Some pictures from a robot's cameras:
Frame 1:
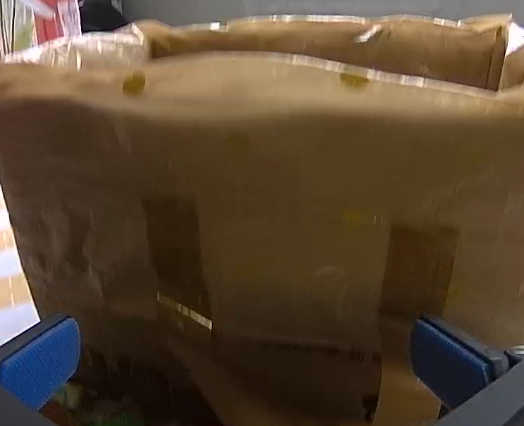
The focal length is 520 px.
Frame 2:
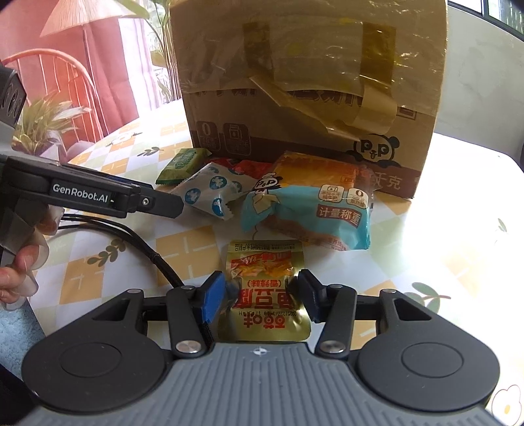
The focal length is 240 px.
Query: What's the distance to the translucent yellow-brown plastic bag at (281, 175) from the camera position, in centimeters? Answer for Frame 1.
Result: 20.6
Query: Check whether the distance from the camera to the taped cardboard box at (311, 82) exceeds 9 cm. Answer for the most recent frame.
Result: Yes.
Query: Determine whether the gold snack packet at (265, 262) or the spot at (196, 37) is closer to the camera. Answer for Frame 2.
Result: gold snack packet at (265, 262)
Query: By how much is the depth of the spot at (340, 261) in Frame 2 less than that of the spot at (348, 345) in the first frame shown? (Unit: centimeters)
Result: 5.8
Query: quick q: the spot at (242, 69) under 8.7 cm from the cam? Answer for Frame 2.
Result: No.
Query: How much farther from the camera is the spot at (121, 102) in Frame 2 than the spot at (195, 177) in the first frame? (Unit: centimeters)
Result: 30.2
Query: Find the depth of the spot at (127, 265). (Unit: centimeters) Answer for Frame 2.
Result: 19.2
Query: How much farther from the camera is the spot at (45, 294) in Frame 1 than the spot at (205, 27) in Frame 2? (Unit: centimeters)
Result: 10.8
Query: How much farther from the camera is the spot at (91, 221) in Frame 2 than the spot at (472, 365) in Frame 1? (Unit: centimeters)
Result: 14.3
